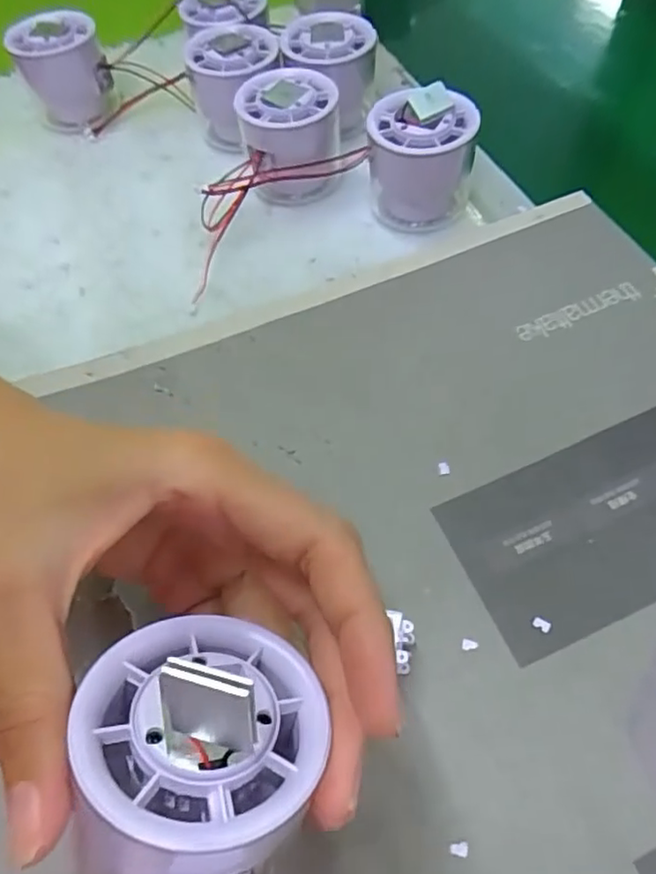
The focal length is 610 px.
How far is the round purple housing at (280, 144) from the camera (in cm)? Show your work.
Opposite edges: (286, 67), (286, 205)
True size ≈ 8.1 cm
Size in pixels = 205 - 67 = 138 px
Depth = focal length × true size / size in pixels = 610 × 8.1 / 138 = 35.8 cm
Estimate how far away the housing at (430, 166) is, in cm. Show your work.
Opposite edges: (421, 86), (420, 231)
True size ≈ 8.0 cm
Size in pixels = √((421 - 420)² + (231 - 86)²) = 145 px
Depth = focal length × true size / size in pixels = 610 × 8.0 / 145 = 33.7 cm
